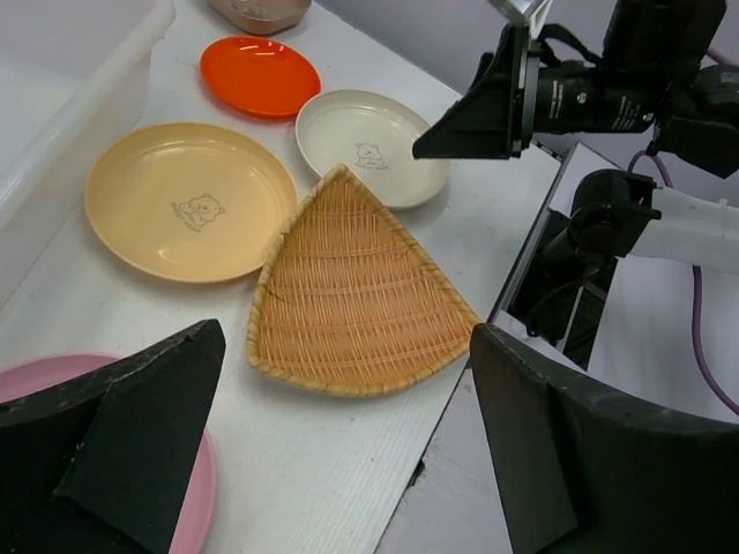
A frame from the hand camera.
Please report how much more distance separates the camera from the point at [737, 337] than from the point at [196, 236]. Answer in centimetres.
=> 17.6 centimetres.
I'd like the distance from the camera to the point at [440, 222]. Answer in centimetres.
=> 55.9 centimetres.
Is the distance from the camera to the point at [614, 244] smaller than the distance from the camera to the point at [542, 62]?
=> No.
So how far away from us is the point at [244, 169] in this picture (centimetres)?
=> 50.1 centimetres.
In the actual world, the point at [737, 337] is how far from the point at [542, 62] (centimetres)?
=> 52.1 centimetres.
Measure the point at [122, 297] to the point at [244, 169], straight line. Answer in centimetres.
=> 19.2 centimetres.
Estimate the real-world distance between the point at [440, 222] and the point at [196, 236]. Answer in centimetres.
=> 28.5 centimetres.
